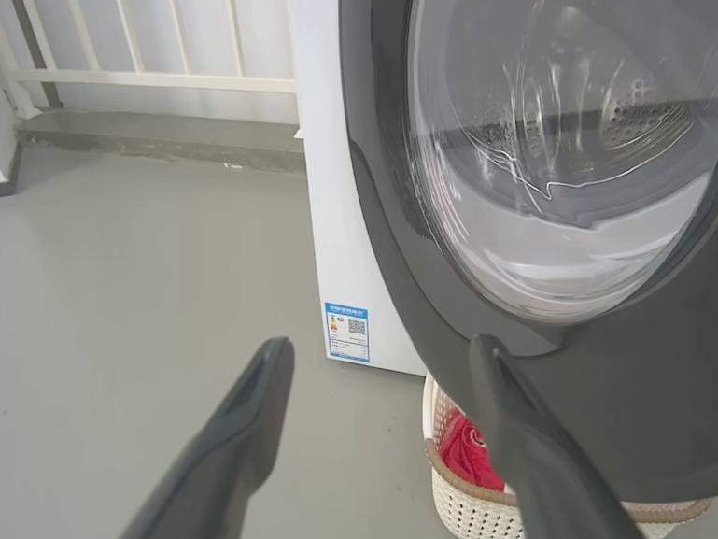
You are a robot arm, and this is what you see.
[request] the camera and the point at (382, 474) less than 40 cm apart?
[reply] No
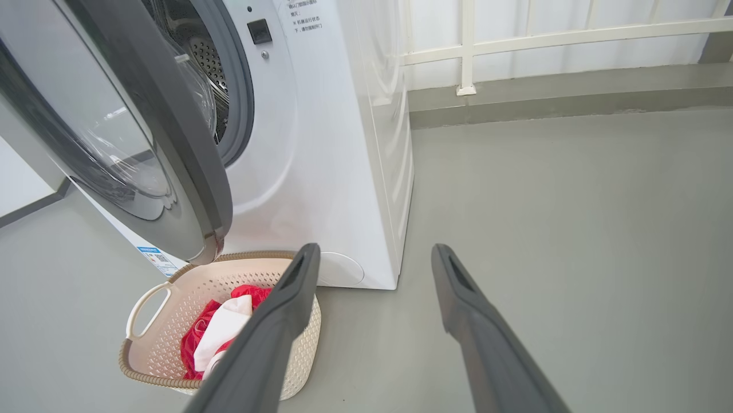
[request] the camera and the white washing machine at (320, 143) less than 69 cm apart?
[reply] Yes
